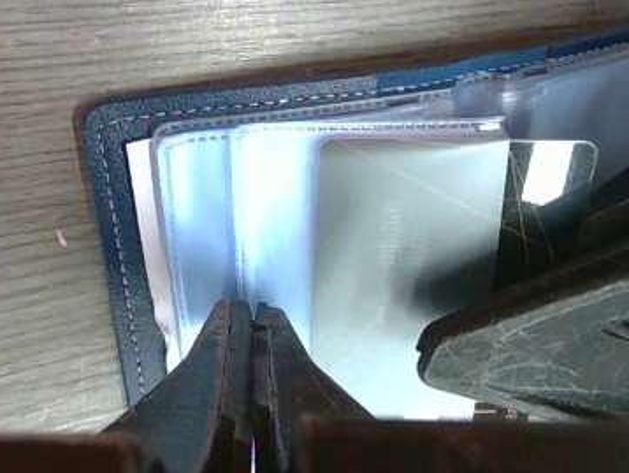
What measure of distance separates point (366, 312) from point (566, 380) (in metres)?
0.04

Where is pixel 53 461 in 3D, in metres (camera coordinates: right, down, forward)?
(-0.012, 0.011, 0.032)

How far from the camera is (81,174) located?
12.9cm

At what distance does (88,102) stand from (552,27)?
0.11 meters

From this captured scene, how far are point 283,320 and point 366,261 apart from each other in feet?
0.11

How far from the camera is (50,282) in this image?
0.14m

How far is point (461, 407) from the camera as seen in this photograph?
0.17 m

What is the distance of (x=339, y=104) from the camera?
14.1 cm

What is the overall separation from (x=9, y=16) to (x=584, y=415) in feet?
0.44

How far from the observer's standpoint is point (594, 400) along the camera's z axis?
14.6cm

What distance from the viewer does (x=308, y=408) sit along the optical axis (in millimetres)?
85

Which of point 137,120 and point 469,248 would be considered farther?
point 469,248

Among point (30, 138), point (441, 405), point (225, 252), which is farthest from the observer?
point (441, 405)

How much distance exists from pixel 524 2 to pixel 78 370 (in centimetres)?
13.0

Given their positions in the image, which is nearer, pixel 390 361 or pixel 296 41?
pixel 296 41

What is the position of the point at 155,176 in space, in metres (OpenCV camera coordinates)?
(-0.031, -0.012, 0.133)

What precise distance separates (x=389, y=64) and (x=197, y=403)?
0.303 ft

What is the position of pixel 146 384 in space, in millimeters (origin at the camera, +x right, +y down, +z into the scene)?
(-38, 33, 154)

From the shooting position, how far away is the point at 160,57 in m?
0.13

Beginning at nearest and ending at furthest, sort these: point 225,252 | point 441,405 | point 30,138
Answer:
point 30,138, point 225,252, point 441,405

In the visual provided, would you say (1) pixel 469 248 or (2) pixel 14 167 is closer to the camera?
(2) pixel 14 167

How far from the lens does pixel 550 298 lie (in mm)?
134

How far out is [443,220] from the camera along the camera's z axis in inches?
5.82
